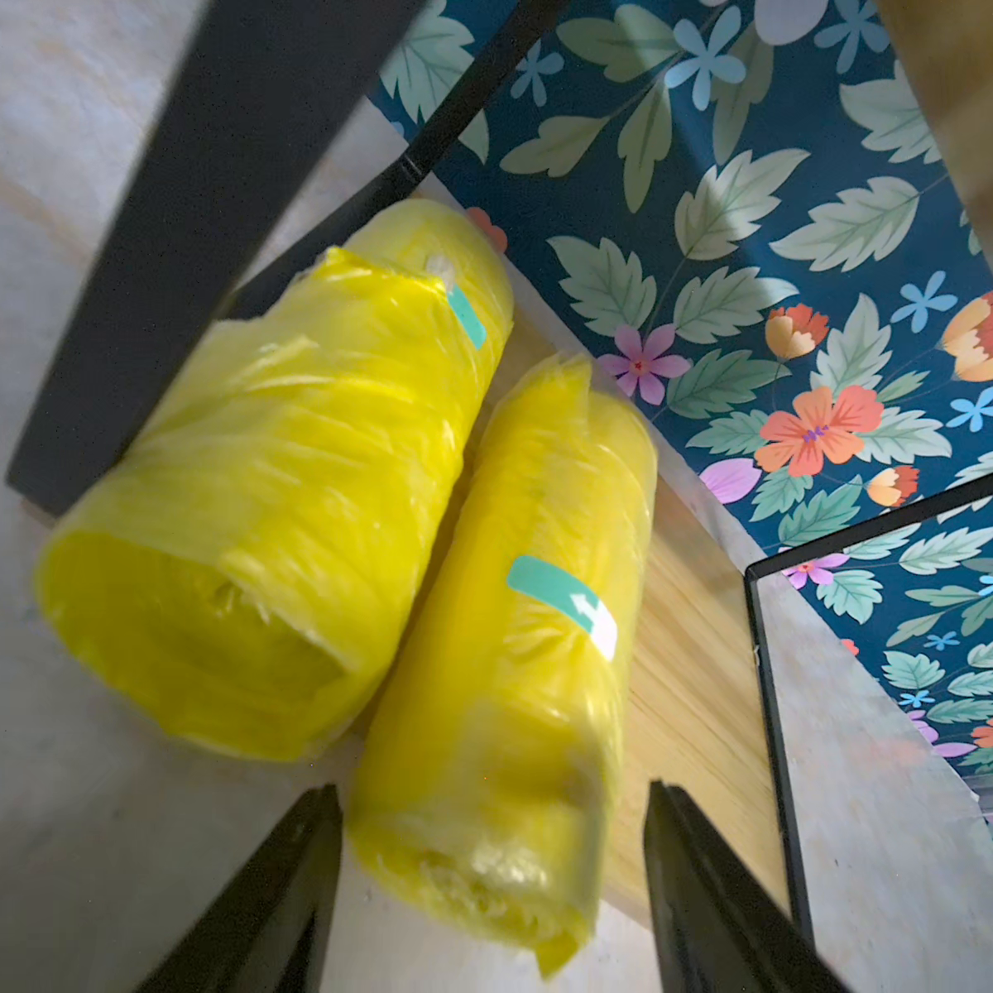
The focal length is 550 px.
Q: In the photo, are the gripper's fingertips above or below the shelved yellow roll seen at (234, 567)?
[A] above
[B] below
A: B
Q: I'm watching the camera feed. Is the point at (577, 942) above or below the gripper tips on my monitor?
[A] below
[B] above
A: A
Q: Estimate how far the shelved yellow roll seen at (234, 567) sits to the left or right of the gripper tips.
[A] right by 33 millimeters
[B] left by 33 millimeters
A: B
